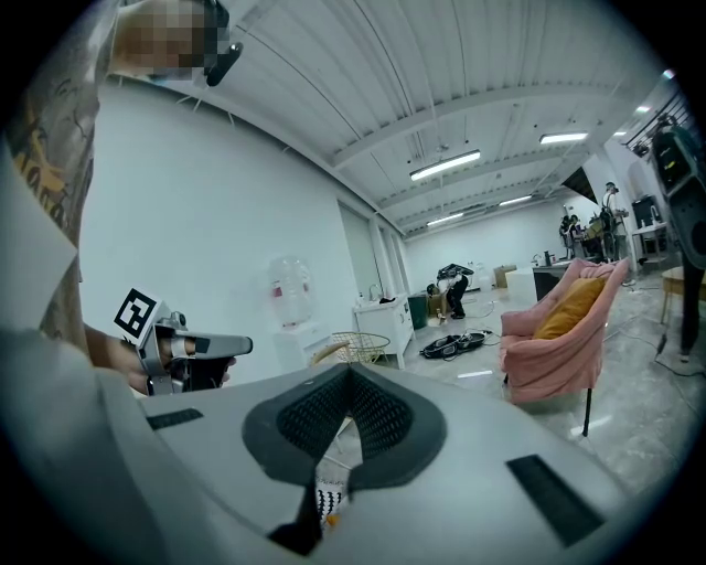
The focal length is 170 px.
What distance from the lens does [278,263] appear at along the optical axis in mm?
1101

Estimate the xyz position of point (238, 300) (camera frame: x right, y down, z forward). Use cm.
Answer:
(-71.8, 12.6, 95.5)

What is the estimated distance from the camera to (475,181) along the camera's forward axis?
313.5 cm

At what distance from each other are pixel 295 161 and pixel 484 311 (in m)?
4.107

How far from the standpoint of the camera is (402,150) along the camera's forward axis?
218.0 centimetres

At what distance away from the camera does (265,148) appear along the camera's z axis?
1.378 metres

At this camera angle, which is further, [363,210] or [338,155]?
[363,210]

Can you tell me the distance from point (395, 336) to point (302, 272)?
128.5 centimetres

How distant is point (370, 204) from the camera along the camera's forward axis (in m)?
3.435

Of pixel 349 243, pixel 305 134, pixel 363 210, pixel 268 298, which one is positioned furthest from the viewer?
pixel 363 210

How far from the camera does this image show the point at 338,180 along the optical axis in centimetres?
267.3

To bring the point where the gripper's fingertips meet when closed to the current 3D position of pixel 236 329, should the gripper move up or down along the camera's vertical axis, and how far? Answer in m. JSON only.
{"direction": "down", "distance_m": 0.245}

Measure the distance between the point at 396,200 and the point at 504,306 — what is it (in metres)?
3.274

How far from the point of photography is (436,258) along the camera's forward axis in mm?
5244

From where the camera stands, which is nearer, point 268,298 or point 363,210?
point 268,298

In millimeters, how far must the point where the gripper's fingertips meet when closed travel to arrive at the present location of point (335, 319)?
1679

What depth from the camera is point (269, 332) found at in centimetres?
108.2

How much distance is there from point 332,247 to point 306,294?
103.8 centimetres

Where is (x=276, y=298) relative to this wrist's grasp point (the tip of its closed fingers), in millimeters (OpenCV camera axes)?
(-495, 65, 967)

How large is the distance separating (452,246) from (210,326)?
19.800ft

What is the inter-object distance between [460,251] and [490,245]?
0.988m

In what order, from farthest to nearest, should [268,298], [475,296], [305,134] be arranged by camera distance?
[475,296] > [305,134] > [268,298]

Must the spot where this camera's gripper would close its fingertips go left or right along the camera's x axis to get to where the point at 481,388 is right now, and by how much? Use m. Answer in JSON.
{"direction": "right", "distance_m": 1.058}

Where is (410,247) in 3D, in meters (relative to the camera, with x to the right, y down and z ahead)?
(2.119, -1.176, 5.638)

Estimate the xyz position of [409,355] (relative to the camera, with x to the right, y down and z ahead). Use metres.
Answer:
(0.784, 0.993, 2.044)

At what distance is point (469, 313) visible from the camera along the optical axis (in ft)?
9.849
